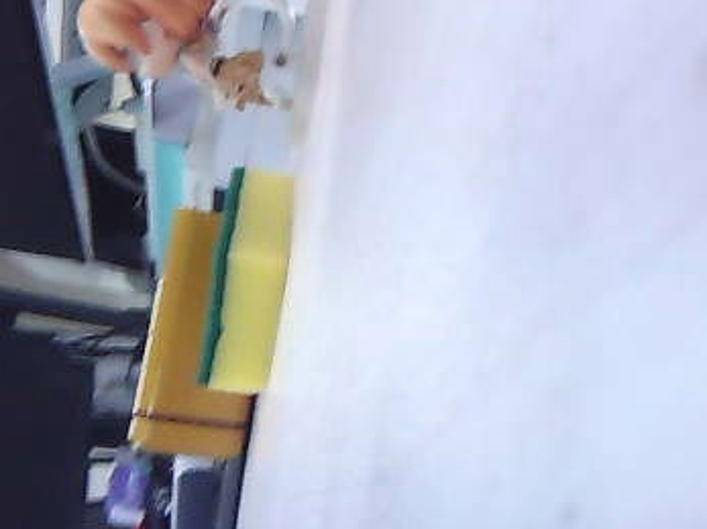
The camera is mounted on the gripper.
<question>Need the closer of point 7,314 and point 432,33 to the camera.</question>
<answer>point 432,33</answer>
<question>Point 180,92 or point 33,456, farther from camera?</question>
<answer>point 33,456</answer>
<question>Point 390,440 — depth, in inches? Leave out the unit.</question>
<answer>4.1</answer>
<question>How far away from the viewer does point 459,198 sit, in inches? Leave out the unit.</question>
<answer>3.4</answer>
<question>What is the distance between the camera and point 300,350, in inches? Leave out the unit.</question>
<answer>10.5</answer>
